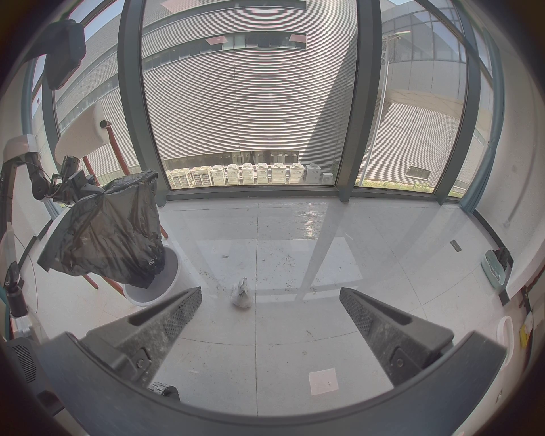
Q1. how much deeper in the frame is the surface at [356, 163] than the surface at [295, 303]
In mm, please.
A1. 336

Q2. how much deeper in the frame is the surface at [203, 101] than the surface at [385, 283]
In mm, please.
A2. 166

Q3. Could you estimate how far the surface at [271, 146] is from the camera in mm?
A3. 957

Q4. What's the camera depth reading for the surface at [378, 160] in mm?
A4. 1006

